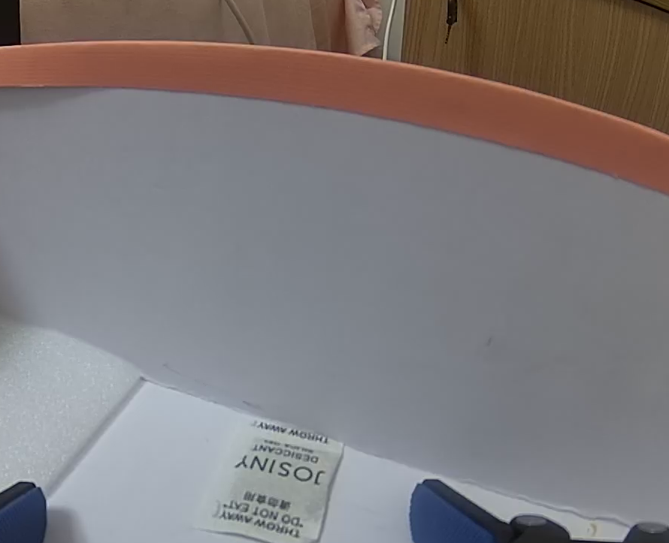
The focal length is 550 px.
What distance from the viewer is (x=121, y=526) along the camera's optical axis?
0.430ft

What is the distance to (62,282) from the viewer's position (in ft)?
0.557

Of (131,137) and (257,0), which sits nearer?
(131,137)

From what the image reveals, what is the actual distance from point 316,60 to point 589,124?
0.061 meters

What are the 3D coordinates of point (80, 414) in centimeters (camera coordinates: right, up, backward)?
(-7.9, -4.4, -15.9)

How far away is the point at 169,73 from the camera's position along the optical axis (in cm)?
12.9

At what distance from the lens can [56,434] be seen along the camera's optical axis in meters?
0.150

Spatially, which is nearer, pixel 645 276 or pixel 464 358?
pixel 645 276

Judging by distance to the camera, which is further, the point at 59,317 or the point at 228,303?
the point at 59,317

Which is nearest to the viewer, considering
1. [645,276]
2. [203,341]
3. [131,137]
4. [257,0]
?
[645,276]

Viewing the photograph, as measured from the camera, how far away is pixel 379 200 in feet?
0.421

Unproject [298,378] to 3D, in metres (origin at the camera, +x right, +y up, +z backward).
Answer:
(-0.010, -0.031, -0.160)

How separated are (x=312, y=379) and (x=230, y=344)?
0.026 m

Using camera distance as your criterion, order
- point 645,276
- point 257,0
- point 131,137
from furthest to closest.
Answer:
point 257,0
point 131,137
point 645,276

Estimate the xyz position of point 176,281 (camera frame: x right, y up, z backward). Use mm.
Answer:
(-45, -2, -156)

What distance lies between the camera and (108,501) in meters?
0.136

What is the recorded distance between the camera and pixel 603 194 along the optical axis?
0.364 ft

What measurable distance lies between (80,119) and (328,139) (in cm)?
7.0

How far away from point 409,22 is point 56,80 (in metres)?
0.479

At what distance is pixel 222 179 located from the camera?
0.137 meters

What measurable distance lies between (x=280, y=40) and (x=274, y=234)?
43.4 cm

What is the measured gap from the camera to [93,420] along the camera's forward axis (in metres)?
0.158

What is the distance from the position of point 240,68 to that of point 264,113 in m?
0.012
